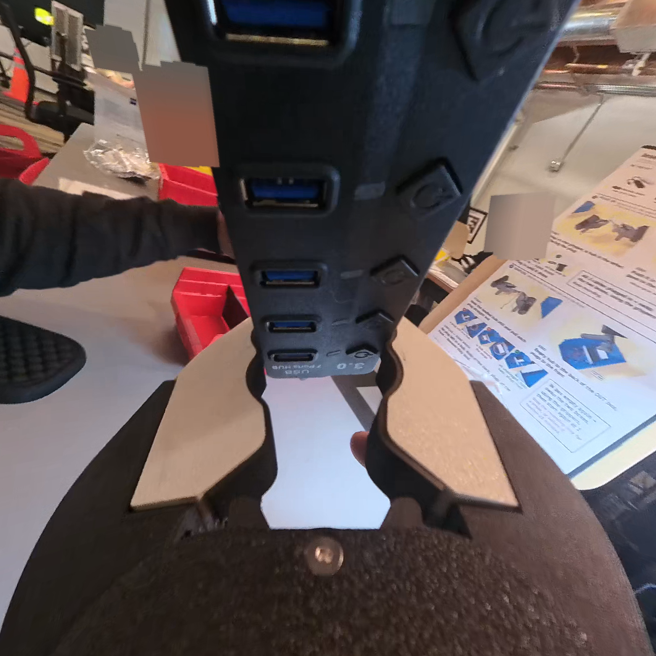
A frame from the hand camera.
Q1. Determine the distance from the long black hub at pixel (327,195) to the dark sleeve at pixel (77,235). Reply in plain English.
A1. Measured point to point, the long black hub at pixel (327,195) and the dark sleeve at pixel (77,235) are 42.5 centimetres apart.

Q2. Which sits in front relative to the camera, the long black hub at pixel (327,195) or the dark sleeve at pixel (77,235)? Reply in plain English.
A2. In the depth comparison of the long black hub at pixel (327,195) and the dark sleeve at pixel (77,235), the closer one is the long black hub.

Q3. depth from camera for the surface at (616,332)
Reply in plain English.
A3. The camera is separated from the surface at (616,332) by 40.2 centimetres.

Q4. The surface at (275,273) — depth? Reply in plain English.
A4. From the lens, the surface at (275,273) is about 7.7 centimetres away.

